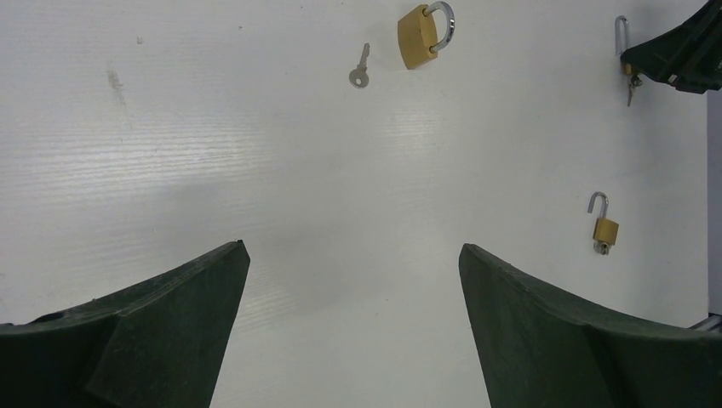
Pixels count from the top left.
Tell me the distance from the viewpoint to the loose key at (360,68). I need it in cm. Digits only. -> 34.8
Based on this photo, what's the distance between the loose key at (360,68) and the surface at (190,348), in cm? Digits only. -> 30.3
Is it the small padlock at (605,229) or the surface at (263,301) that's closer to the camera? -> surface at (263,301)
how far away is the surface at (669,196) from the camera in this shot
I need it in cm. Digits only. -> 58.4
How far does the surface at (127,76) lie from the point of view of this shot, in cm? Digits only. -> 27.1
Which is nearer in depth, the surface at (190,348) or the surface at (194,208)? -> surface at (190,348)
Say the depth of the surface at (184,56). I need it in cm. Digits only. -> 28.7
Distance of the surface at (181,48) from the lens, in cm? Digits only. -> 28.5
